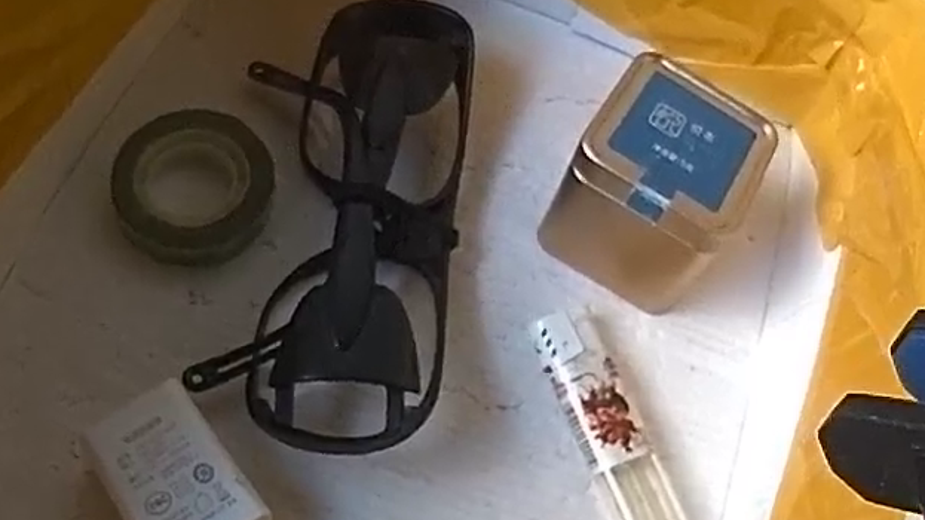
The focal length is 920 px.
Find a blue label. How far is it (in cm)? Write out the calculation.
Location: (682, 146)
Edges: (626, 114), (735, 180)
Size in pixels = √((735 - 626)² + (180 - 114)²) = 127 px
True size ≈ 3.4 cm
Depth = focal length · true size / size in pixels = 920 · 3.4 / 127 = 24.6 cm
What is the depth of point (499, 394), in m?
0.253
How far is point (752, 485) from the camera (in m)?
0.258
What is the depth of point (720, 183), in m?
0.236
